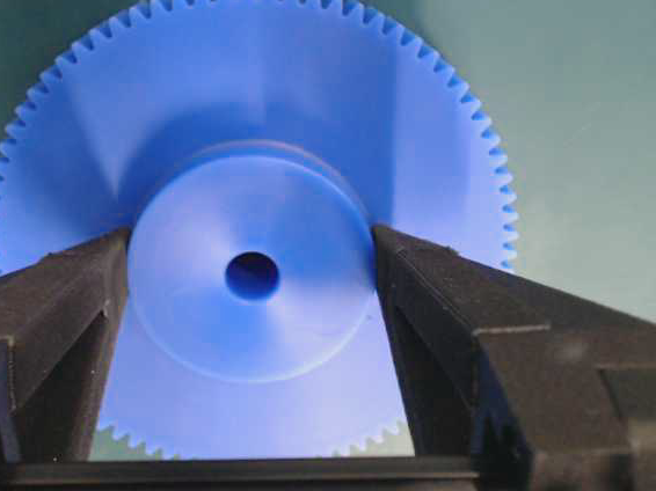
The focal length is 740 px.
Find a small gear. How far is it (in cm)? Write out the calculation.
Position in the image: (252, 272)
Opposite edges: (118, 14), (397, 422)
Span in the image = √((397 − 118)² + (422 − 14)²) = 494 px
Physical span ≈ 11.8 cm
Depth = focal length × physical span ÷ span in the image = 740 × 11.8 ÷ 494 = 17.7 cm
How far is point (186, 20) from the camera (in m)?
0.154
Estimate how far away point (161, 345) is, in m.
0.167
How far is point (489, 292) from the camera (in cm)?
11.2
